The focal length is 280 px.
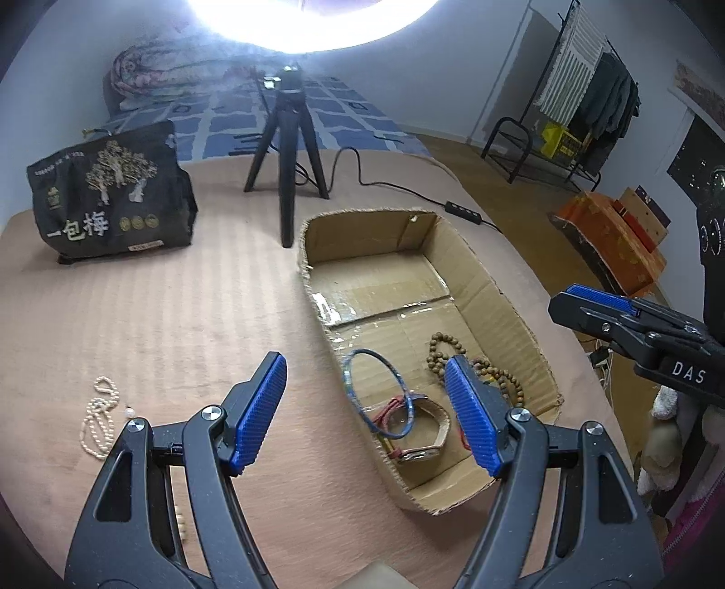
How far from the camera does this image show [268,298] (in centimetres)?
26.4

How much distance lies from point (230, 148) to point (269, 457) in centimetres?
53.0

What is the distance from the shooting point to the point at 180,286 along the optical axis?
245 millimetres

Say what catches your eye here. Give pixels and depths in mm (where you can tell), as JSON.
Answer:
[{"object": "dark snack bag", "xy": [108, 194]}, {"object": "tan bed cover", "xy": [181, 317], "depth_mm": 226}, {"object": "blue bangle", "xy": [378, 394]}, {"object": "cardboard box", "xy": [480, 290], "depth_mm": 278}, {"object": "watch", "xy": [423, 435], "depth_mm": 205}, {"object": "pearl necklace", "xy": [99, 421]}]

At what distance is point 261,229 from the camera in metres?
0.323

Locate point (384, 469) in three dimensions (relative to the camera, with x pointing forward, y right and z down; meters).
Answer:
(0.160, 0.014, 0.124)

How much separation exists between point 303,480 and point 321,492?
0.016m

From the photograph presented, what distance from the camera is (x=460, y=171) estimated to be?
56.14 inches

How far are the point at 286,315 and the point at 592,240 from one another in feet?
5.433

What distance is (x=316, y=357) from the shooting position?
9.37 inches

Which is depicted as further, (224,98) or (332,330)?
(224,98)

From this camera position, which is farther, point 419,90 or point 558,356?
point 419,90

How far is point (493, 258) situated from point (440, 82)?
1619 millimetres

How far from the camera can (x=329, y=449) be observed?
190mm

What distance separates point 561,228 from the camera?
52.27 inches

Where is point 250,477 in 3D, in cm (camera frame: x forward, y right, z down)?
(16.0, -8.4, 14.2)

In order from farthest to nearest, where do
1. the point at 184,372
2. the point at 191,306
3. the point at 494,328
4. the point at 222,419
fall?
the point at 494,328 > the point at 191,306 > the point at 184,372 > the point at 222,419

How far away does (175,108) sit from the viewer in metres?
0.578
